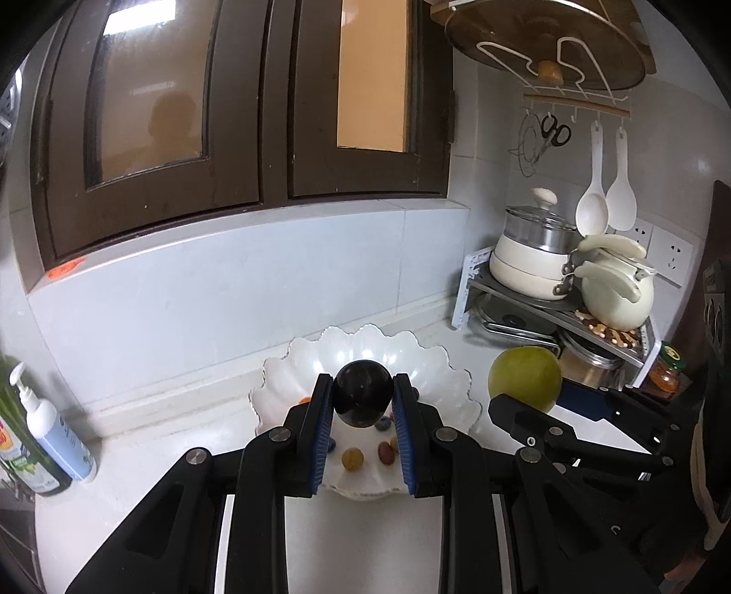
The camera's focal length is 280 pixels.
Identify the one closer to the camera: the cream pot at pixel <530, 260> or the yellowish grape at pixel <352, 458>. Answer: Looking at the cream pot at pixel <530, 260> and the yellowish grape at pixel <352, 458>, what sits nearer the lens is the yellowish grape.
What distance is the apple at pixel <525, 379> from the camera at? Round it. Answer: The distance from the camera to the apple at pixel <525, 379> comes out to 13 centimetres.
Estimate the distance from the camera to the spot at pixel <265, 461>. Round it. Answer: From the viewpoint of this photo, the spot at pixel <265, 461> is 6 centimetres away.
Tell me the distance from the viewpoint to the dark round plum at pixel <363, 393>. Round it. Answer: The range from the camera to the dark round plum at pixel <363, 393> is 11 centimetres.
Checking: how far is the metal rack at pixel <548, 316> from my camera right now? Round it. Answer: In this image, the depth of the metal rack at pixel <548, 316> is roughly 40 centimetres.
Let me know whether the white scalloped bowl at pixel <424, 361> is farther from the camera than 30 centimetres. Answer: Yes
